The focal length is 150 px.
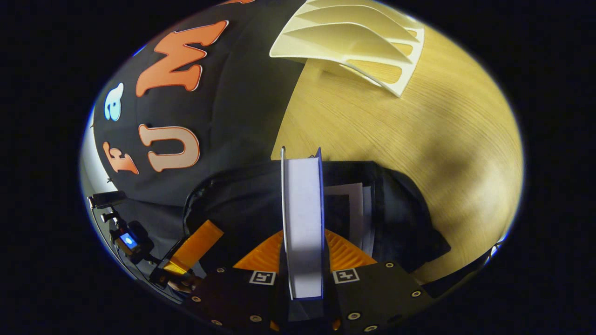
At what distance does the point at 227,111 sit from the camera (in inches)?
18.57

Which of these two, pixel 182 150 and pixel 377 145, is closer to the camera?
pixel 377 145

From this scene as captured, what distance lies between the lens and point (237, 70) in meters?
0.36

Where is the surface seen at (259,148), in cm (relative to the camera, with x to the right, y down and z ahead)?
(-18.4, -12.6, 68.4)

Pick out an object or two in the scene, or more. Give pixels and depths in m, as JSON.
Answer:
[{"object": "blue-covered book", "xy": [302, 218], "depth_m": 0.114}]

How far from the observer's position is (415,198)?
15.3cm

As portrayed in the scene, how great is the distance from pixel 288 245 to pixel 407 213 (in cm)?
16.5

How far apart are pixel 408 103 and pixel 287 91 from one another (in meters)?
0.48

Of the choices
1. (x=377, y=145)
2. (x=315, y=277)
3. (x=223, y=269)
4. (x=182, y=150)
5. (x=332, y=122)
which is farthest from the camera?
(x=182, y=150)

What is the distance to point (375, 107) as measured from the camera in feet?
0.73

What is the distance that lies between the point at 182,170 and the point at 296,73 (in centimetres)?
69.5

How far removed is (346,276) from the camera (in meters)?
0.06

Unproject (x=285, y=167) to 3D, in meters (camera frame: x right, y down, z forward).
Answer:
(-0.011, -0.004, 0.124)

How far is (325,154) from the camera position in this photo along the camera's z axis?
1.165 ft

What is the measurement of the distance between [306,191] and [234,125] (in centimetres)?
54.2

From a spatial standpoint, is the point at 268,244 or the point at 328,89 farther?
the point at 328,89

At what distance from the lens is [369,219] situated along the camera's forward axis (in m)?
0.21

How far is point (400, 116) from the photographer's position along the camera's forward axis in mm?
178
